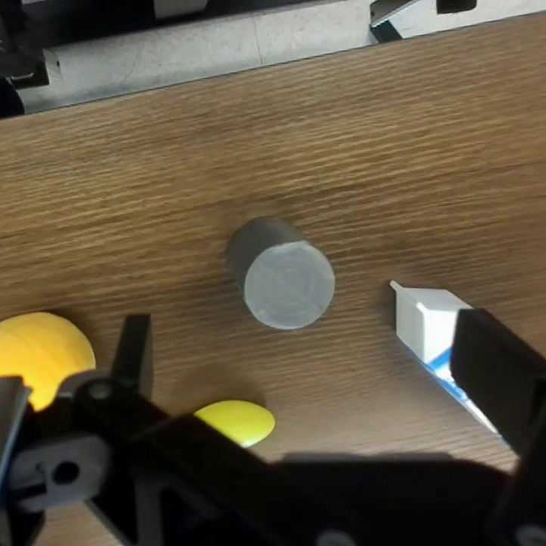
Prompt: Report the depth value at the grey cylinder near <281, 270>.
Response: I'd estimate 25.3cm.

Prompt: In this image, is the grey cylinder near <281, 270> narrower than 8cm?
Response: Yes

